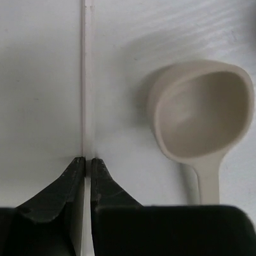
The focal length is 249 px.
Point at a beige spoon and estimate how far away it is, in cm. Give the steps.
Pixel: (203, 113)
Opposite edges: (146, 105), (238, 142)
Size in pixels = √((238 - 146)² + (142 - 105)²) = 99 px
Actual size ≈ 5.1 cm
Depth = focal length × actual size / size in pixels = 249 × 5.1 / 99 = 12.8 cm
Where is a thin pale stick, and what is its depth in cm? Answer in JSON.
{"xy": [87, 75], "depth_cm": 12.8}
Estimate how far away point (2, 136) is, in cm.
14.4
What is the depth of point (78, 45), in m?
0.12
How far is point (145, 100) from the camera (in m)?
0.13
